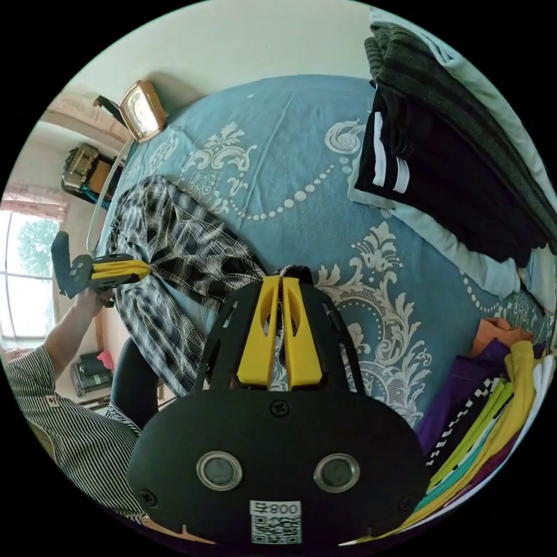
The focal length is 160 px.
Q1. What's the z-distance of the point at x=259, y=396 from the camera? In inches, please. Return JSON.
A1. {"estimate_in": 1.9}

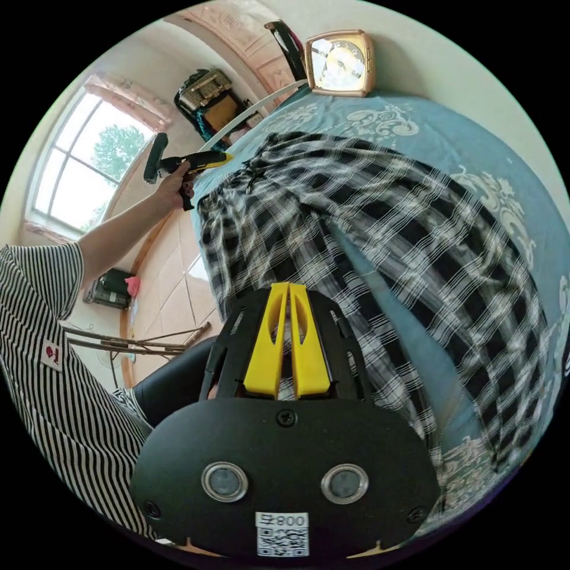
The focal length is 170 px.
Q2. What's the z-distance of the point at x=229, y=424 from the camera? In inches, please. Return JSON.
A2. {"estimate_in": 1.6}

